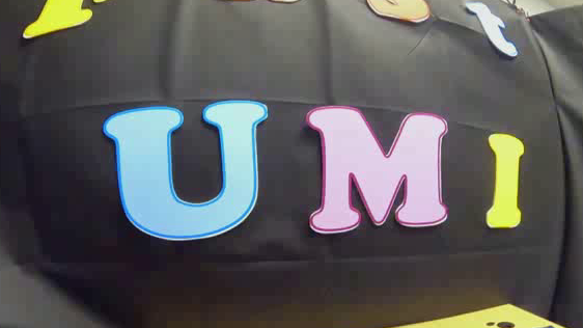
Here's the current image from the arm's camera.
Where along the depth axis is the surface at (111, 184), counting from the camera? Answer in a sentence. The distance between the lens and the surface at (111, 184) is 60 cm.
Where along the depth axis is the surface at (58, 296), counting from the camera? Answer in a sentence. The distance between the lens and the surface at (58, 296) is 57 cm.
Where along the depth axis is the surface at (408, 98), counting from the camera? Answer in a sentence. The distance between the lens and the surface at (408, 98) is 77 cm.
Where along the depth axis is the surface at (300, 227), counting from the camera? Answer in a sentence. The distance between the lens and the surface at (300, 227) is 68 cm.
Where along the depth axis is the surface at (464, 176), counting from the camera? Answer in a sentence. The distance between the lens and the surface at (464, 176) is 80 cm.
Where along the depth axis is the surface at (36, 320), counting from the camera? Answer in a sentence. The distance between the lens and the surface at (36, 320) is 51 cm.
